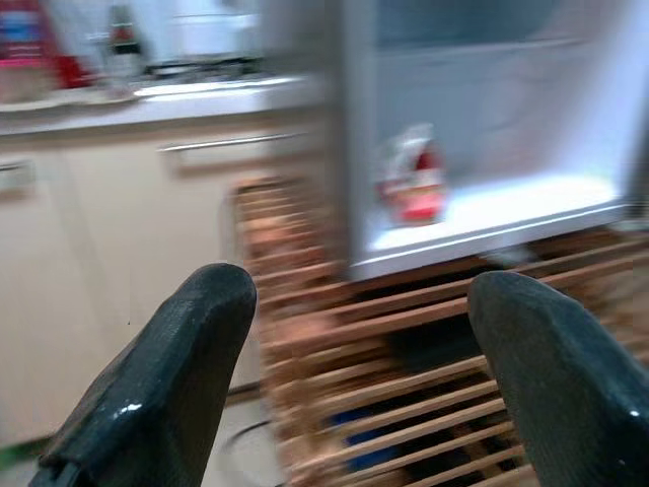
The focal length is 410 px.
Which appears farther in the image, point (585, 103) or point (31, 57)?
point (31, 57)

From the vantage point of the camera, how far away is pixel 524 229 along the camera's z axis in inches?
19.88

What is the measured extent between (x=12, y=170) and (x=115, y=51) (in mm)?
471

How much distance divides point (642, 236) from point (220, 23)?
36.99 inches

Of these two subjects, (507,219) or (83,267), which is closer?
(507,219)

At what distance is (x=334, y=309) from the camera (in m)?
0.412

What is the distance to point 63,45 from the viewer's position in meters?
0.947

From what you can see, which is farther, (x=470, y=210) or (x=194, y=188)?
(x=194, y=188)

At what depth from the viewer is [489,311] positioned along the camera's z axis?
0.093 metres

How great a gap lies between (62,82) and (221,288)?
111.7cm

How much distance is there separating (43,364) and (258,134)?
682 mm

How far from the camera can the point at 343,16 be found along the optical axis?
0.334 metres

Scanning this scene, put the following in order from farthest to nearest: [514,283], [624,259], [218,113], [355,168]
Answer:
1. [218,113]
2. [624,259]
3. [355,168]
4. [514,283]

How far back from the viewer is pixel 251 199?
0.769 meters

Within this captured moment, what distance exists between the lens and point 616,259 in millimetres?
489

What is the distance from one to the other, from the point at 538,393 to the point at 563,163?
0.623 m

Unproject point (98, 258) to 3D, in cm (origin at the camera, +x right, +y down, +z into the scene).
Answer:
(-46.1, 3.1, 82.0)

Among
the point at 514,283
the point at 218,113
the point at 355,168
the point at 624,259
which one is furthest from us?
the point at 218,113

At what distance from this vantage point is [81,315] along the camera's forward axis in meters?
0.861

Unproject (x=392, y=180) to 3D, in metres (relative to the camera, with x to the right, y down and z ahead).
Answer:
(0.080, -0.076, 0.495)

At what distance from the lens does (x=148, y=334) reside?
67 mm

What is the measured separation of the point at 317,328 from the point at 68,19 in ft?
3.364

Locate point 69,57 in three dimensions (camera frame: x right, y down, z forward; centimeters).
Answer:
(-60.5, -43.7, 95.2)
